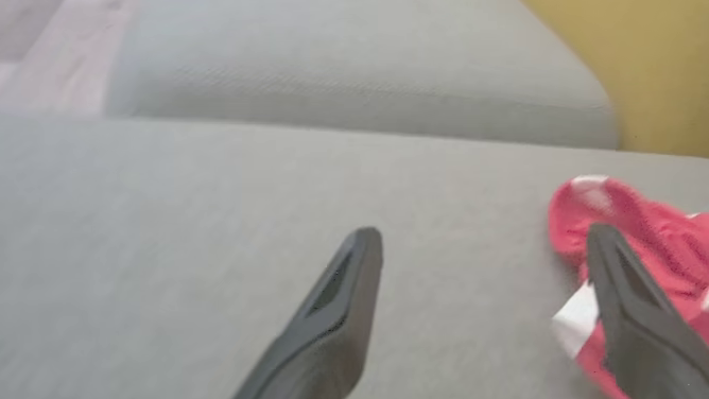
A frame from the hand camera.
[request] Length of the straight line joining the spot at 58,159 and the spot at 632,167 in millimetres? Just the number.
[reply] 388
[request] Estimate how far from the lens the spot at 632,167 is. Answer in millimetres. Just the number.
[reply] 393
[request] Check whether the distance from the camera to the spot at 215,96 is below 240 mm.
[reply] no
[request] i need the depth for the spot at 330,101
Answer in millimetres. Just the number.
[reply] 512
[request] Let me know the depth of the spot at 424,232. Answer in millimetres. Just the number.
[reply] 282
